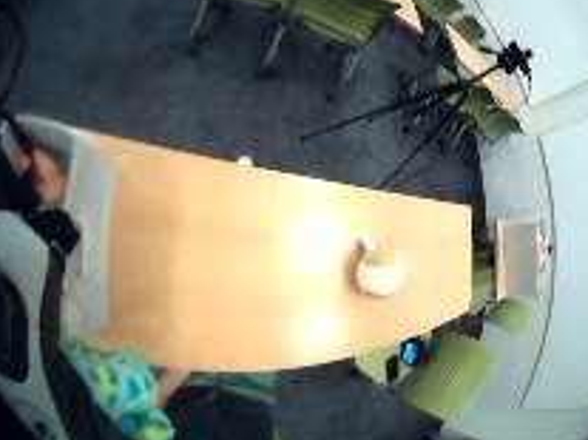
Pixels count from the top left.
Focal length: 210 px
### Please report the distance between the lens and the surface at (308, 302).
48.0 cm.

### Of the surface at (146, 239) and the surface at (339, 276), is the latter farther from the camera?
Yep.

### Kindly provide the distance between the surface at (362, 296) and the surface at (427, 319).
29.7 cm.

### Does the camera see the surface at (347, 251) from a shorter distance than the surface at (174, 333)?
Nope.

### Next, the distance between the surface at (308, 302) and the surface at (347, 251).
15.6 cm.

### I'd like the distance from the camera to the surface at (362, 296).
52.3 cm.

